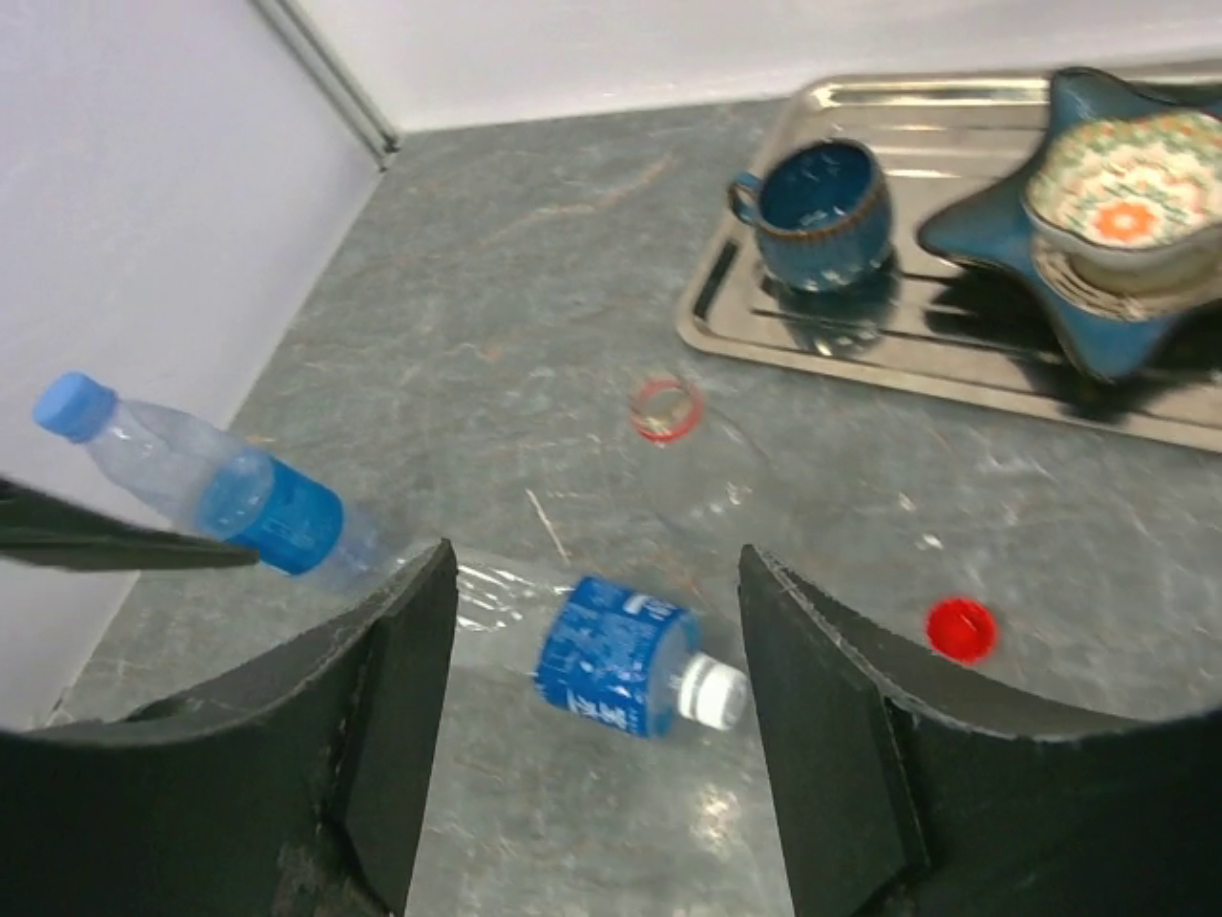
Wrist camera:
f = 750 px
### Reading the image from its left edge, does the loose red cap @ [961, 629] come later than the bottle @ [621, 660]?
Yes

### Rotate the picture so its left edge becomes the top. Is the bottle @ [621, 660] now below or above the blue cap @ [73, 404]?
Below

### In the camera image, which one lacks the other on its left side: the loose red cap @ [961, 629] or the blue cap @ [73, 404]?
The blue cap

